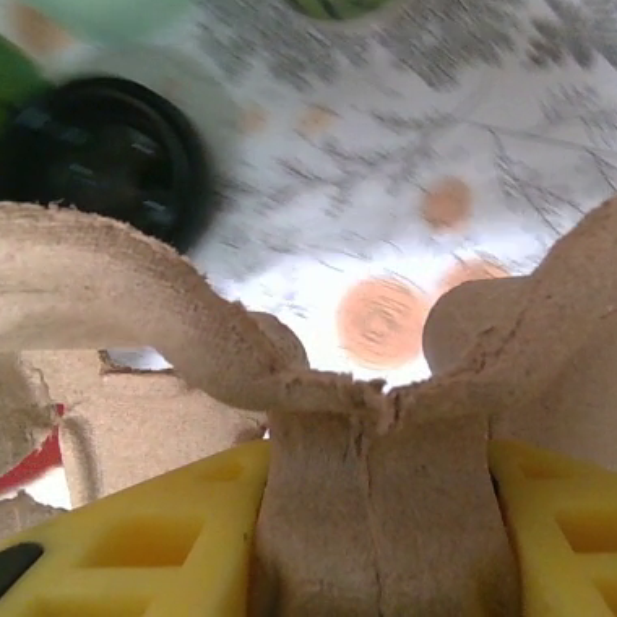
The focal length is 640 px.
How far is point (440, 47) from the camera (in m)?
0.267
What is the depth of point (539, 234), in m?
0.251
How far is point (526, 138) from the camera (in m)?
0.256
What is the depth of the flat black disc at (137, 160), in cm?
25.2
